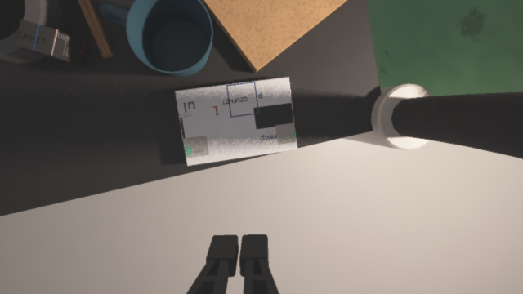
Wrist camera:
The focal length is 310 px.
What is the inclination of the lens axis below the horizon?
81 deg
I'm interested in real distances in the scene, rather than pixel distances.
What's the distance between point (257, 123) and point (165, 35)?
16cm
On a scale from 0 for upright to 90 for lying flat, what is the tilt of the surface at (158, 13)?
5 deg
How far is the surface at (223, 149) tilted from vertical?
90 deg
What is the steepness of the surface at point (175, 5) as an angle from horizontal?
85 deg
